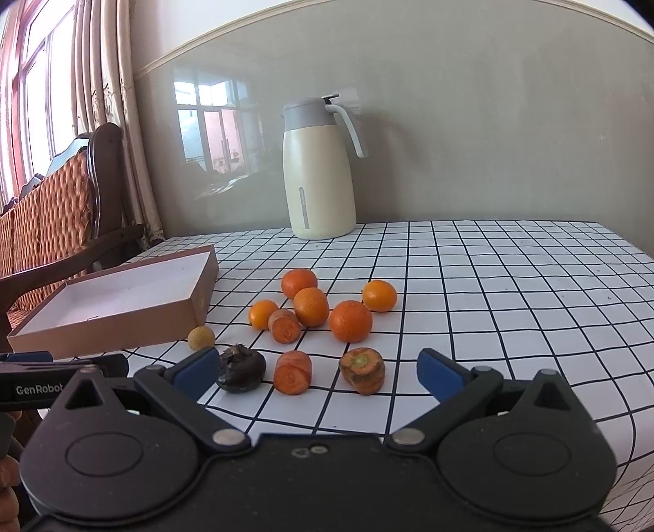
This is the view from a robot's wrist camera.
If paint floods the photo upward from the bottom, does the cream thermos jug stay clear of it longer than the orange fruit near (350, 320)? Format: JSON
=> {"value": "yes"}
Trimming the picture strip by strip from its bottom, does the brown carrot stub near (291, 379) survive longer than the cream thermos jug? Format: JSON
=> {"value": "no"}
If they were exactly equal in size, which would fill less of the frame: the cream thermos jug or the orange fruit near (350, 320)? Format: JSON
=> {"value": "the cream thermos jug"}
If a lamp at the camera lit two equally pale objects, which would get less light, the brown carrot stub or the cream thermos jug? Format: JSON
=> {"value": "the cream thermos jug"}
